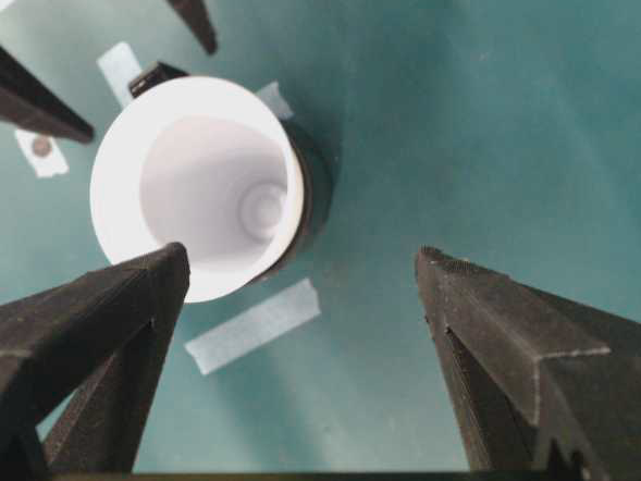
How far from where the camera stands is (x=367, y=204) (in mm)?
305

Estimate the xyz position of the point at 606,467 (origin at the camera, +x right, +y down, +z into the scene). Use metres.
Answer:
(0.026, 0.021, 0.065)

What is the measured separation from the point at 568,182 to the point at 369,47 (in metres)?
0.101

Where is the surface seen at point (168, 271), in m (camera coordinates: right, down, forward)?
(-0.030, 0.006, 0.139)

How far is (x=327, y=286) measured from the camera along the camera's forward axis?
1.020 feet

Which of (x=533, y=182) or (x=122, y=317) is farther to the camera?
(x=533, y=182)

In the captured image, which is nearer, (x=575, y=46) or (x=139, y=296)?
(x=139, y=296)

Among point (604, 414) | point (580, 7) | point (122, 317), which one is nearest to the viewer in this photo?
point (604, 414)

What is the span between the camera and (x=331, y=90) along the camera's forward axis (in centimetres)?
30.2

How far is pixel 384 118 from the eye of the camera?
301 millimetres

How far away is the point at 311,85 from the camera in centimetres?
30.2

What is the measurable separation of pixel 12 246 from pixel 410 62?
0.644 ft

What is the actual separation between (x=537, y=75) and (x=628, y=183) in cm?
5.9

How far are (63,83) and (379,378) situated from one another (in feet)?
0.627

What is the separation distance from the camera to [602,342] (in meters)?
0.088

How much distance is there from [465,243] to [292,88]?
0.326ft

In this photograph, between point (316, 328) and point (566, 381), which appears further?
point (316, 328)

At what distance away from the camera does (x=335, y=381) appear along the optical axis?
1.034ft

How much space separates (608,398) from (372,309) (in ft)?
0.771

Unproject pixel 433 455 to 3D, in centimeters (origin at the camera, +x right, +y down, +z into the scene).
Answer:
(5.0, 9.6, 31.5)

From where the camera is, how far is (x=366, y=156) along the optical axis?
0.995ft

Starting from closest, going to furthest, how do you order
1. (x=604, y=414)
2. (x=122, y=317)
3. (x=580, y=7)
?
(x=604, y=414) → (x=122, y=317) → (x=580, y=7)

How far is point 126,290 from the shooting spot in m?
0.113
